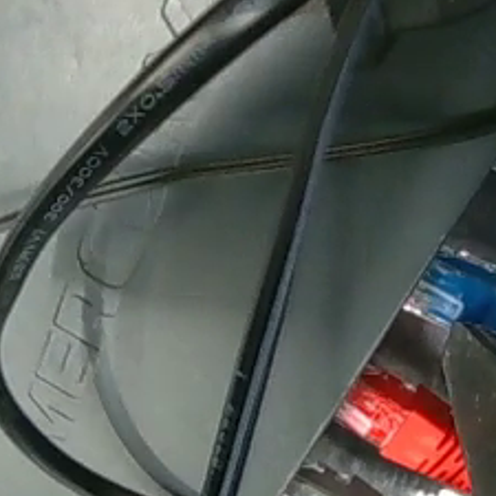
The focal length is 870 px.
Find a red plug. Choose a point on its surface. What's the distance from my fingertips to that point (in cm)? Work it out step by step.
Where the fingertips would meet: at (209, 347), depth: about 14.9 cm
Red plug: at (404, 417), depth: about 16.2 cm
Ahead = object depth - fingertip depth = 16.2 - 14.9 = 1.3 cm
Right of the fingertips: about 3.6 cm
Down from the fingertips: about 1.5 cm
Distance = sqrt(ahead^2 + right^2 + down^2) = sqrt(1.3^2 + 3.6^2 + 1.5^2) = 4.1 cm
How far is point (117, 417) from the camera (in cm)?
17.6
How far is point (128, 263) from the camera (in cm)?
16.0
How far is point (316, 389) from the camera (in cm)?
15.5
